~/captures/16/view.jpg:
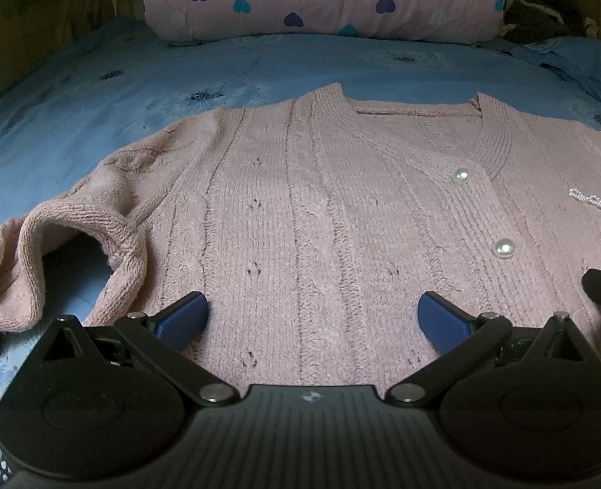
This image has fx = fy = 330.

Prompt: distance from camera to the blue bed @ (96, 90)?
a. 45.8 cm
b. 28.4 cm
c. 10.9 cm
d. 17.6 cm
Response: a

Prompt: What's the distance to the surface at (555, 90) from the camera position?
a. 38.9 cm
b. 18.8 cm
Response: a

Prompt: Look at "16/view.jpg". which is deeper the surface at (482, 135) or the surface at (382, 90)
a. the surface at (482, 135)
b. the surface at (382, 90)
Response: b

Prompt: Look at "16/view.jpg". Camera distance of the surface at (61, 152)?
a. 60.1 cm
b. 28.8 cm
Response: b

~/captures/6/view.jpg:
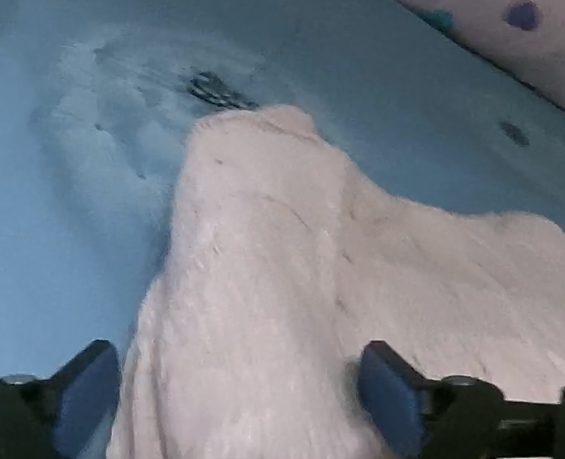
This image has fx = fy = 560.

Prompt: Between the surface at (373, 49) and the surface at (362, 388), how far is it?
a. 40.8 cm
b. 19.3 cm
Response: a

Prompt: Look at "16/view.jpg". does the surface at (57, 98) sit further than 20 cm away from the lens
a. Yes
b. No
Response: a

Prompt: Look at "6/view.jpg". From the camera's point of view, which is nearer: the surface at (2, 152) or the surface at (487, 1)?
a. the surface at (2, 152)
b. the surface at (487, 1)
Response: a

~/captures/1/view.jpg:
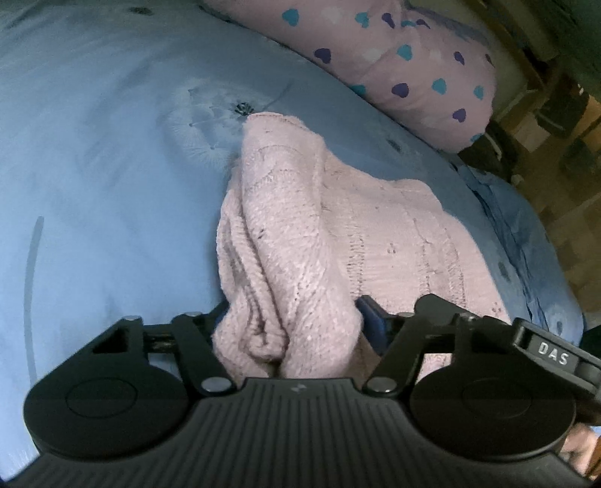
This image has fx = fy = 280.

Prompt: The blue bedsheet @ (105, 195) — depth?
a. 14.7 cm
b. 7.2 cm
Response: a

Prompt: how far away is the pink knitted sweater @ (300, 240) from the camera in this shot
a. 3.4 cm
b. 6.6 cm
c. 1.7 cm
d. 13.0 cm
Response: d

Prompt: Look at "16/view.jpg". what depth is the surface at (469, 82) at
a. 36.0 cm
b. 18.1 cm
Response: a

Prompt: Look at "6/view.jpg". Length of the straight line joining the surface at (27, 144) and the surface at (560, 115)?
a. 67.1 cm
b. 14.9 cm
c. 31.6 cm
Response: a

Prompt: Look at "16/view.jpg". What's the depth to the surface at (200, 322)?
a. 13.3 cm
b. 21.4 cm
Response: a

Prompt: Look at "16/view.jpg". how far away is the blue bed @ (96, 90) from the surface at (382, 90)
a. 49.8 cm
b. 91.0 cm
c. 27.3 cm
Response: a

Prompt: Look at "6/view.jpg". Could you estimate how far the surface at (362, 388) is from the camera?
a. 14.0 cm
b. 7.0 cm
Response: a

